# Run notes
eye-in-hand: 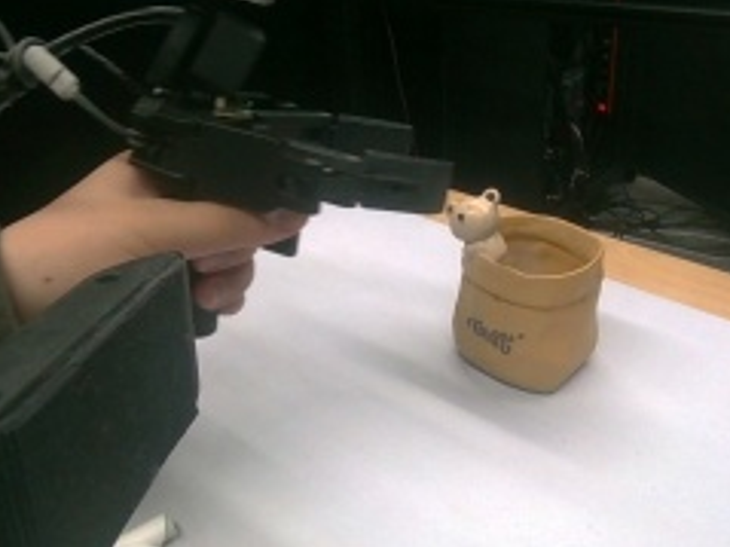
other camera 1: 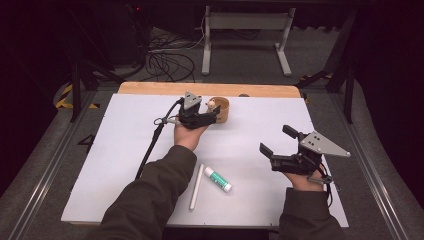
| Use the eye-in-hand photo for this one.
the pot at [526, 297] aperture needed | 7.6 centimeters. |
